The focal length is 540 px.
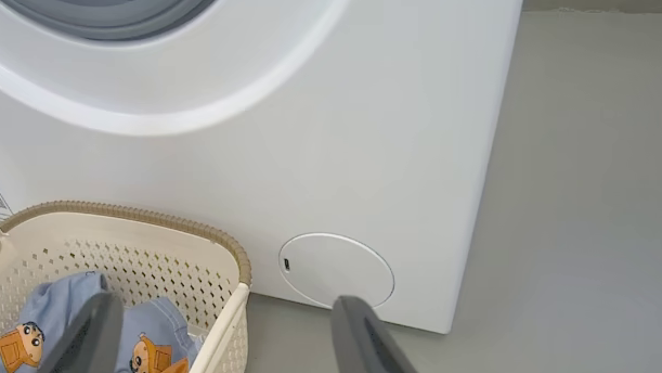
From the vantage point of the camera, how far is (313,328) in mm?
540

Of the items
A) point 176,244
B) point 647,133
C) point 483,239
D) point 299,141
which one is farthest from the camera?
point 647,133

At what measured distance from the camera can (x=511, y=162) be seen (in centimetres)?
72.5

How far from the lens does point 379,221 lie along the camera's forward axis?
43.5 cm

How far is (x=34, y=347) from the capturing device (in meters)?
0.440

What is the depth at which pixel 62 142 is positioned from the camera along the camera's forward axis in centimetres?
47.7

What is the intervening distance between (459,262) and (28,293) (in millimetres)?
413

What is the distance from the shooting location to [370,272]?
0.477 meters

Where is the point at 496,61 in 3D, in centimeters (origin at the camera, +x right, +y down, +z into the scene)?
(8.8, -6.8, 32.7)

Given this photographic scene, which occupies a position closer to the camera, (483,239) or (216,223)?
(216,223)

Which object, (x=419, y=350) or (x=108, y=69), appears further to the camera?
(x=419, y=350)

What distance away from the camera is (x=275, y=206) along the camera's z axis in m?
0.457

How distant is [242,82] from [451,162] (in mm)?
156

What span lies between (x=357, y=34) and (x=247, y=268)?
0.196 metres

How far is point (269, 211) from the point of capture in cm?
46.2

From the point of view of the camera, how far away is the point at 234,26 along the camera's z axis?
0.376m

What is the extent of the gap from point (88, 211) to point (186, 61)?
207 millimetres

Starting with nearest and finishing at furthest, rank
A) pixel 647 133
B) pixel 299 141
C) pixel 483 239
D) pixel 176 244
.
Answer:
pixel 299 141, pixel 176 244, pixel 483 239, pixel 647 133

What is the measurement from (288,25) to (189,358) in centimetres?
28.1

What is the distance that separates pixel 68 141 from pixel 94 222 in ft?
0.293

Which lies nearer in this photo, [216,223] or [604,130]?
[216,223]

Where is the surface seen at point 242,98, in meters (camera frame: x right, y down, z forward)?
(-0.066, -0.066, 0.402)

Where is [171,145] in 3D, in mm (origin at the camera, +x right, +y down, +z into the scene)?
(-134, -35, 443)
